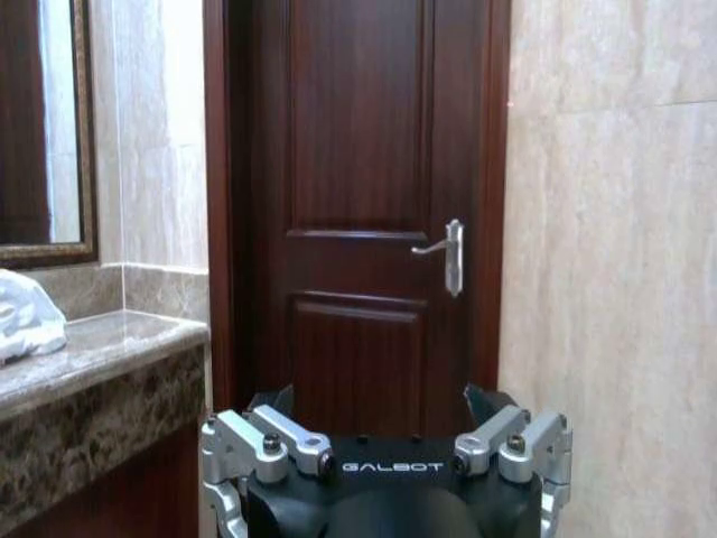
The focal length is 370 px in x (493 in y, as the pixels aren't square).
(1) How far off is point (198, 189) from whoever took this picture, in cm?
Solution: around 112 centimetres
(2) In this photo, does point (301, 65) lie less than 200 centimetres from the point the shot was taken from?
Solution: yes
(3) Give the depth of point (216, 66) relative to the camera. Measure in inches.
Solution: around 41 inches
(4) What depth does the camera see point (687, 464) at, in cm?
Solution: around 73 centimetres
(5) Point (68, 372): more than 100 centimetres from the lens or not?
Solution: no
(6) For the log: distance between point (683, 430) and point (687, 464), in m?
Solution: around 0.05 metres
